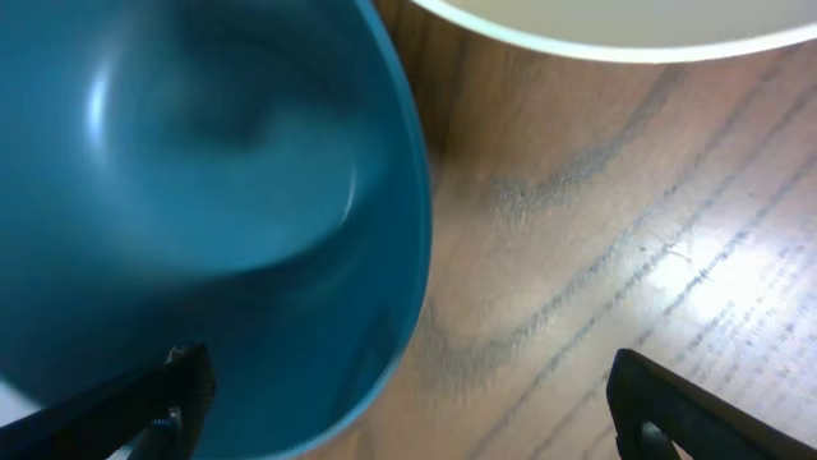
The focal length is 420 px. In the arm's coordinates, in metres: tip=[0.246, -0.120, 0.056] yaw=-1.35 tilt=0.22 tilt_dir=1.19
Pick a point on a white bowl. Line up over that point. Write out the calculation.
White bowl: at (554, 33)
Going straight down, the gripper lands at: (438, 264)
Offset right in the picture ≈ 0.026 m
Offset up in the picture ≈ 0.073 m
Picture right, in the arm's axes = (cos(yaw), sin(yaw)) = (cos(-1.35), sin(-1.35)) = (0.219, -0.976)
Picture up, in the arm's axes = (-sin(yaw), cos(yaw)) = (0.976, 0.219)
Move = offset right × picture right + offset up × picture up = 0.026 × (0.219, -0.976) + 0.073 × (0.976, 0.219) = (0.077, -0.009) m
Goal = tip + move = (0.246, -0.120) + (0.077, -0.009) = (0.323, -0.129) m
Distance to move = √(0.077² + (-0.009)²) = 0.078 m
Lined up already (within 0.02 m)? 0.078 ≥ 0.02, so no
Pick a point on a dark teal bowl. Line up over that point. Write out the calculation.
Dark teal bowl: at (213, 184)
Going straight down, the gripper lands at: (438, 264)
Offset right in the picture ≈ -0.092 m
Offset up in the picture ≈ 0.028 m
Picture right, in the arm's axes = (cos(yaw), sin(yaw)) = (cos(-1.35), sin(-1.35)) = (0.219, -0.976)
Picture up, in the arm's axes = (-sin(yaw), cos(yaw)) = (0.976, 0.219)
Move = offset right × picture right + offset up × picture up = -0.092 × (0.219, -0.976) + 0.028 × (0.976, 0.219) = (0.007, 0.096) m
Goal = tip + move = (0.246, -0.120) + (0.007, 0.096) = (0.253, -0.024) m
Distance to move = √(0.007² + 0.096²) = 0.096 m
Lined up already (within 0.02 m)? 0.096 ≥ 0.02, so no
